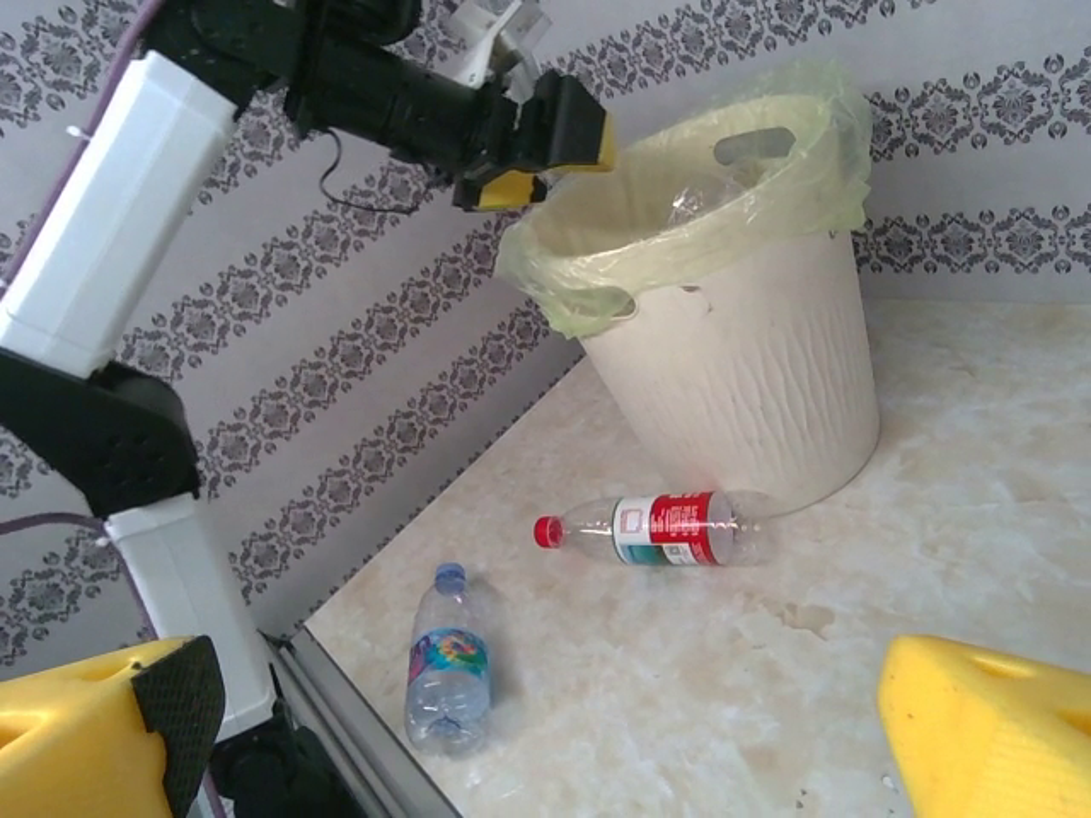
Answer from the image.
length the bottle near <449, 697> please
18.7 cm
Quick one: is the bottle near <449, 697> under 3 cm wide?
no
Report the depth value at the bottle near <449, 697>.
53.9 cm
